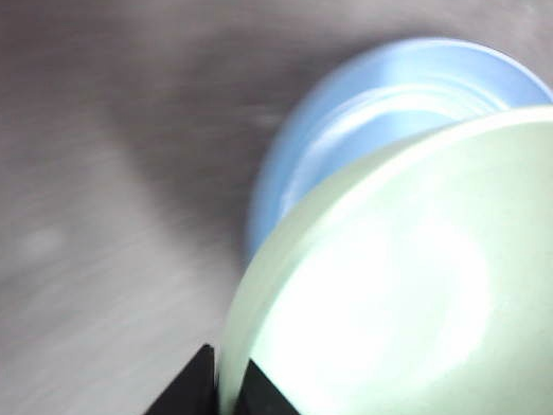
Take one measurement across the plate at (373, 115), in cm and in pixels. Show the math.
Real span ≈ 14.1 cm
Edge pixels: (257, 181), (504, 55)
Apparent span = √((504 − 257)² + (181 − 55)²) = 277 px
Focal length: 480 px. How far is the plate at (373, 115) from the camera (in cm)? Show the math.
Distance from the camera = focal length × real span ÷ apparent span = 480 × 14.1 ÷ 277 = 24.4 cm
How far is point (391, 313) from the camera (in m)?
0.151
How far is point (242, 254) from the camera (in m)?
0.244
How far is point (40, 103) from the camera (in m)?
0.219
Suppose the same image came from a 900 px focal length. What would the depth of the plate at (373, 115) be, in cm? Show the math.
Distance from the camera = focal length × real span ÷ apparent span = 900 × 14.1 ÷ 277 = 45.8 cm
